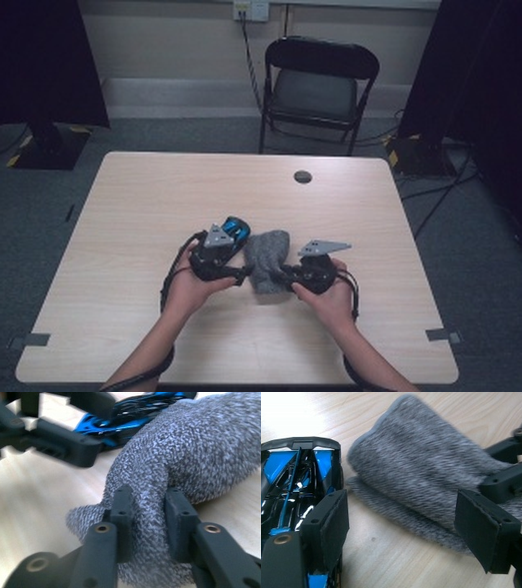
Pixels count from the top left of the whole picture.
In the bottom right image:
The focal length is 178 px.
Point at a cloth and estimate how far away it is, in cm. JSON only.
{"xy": [424, 474], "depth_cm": 13.6}
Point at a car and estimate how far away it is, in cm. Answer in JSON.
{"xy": [289, 486], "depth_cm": 13.1}
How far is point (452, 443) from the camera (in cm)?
13.4
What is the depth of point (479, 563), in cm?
14.3
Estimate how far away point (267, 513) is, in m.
0.122
